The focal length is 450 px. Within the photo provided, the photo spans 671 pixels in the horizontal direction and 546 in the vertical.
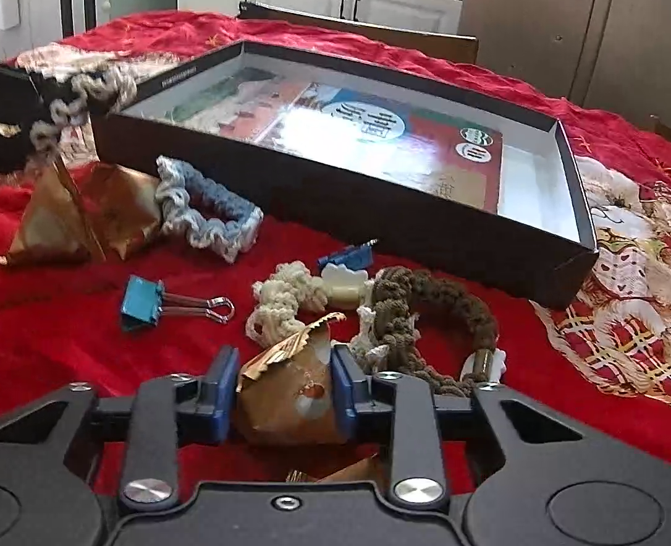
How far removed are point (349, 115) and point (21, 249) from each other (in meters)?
0.27

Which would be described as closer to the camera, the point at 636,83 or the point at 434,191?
the point at 434,191

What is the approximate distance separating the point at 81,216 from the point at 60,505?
0.19 m

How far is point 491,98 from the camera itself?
0.38m

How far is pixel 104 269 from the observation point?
8.16 inches

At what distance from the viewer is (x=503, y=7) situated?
44.79 inches

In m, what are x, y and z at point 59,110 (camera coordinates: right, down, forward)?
(-0.081, -0.048, 0.113)

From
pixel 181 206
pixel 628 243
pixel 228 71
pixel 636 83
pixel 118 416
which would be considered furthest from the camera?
pixel 636 83

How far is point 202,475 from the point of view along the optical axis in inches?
5.53

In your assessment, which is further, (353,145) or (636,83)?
(636,83)

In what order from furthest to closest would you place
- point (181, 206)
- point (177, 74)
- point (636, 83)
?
point (636, 83)
point (177, 74)
point (181, 206)

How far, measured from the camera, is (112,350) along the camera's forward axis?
17.3 cm

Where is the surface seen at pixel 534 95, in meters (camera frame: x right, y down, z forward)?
(0.259, -0.219, 0.518)

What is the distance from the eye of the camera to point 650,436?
0.557 ft

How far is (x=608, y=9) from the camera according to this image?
100.6 cm

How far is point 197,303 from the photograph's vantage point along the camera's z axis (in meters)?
0.20

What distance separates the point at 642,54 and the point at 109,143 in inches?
56.45

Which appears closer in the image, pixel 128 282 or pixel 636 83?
pixel 128 282

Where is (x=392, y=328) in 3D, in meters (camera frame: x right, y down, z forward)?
(0.021, 0.021, 0.170)

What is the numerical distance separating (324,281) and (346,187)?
2.12 inches

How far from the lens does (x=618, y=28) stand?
102.6 centimetres

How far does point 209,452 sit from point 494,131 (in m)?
0.36

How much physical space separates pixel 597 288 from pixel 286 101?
0.29 metres
